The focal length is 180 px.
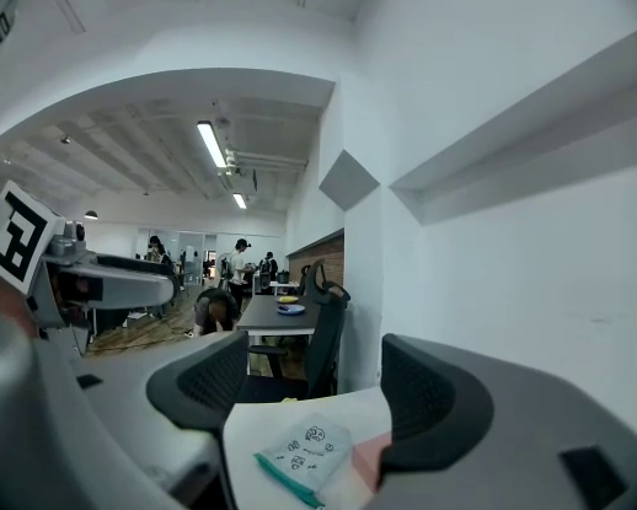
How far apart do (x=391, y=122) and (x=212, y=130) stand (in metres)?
2.71

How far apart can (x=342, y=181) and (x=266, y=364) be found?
2.30 metres

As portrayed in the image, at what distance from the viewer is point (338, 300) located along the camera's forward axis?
2.426 ft

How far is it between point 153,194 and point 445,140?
6.62 meters

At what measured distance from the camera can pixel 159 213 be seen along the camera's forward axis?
426.3 centimetres

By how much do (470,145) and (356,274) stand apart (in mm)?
691

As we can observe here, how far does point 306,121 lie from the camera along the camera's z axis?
2.34 meters

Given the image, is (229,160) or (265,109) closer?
(265,109)

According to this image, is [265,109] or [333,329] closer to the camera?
[333,329]

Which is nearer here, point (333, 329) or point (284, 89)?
point (333, 329)

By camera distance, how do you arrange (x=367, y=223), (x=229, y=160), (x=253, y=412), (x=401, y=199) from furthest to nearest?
(x=229, y=160) > (x=367, y=223) > (x=401, y=199) > (x=253, y=412)

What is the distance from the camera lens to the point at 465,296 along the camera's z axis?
19.72 inches

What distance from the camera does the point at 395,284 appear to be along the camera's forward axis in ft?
2.19

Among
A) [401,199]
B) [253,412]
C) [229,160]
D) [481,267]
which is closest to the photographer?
[253,412]

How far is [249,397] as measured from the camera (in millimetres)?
838

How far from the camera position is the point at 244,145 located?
2978 mm

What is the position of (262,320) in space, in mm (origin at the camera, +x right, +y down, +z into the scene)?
(-423, 499, 1341)

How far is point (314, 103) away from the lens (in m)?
0.95

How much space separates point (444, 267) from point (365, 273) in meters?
0.32

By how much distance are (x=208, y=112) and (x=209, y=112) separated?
22 mm

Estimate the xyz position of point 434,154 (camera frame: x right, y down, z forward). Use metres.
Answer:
(0.332, -0.282, 0.433)

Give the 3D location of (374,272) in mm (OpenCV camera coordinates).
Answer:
(225, 70, 728)

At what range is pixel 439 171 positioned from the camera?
0.52 metres
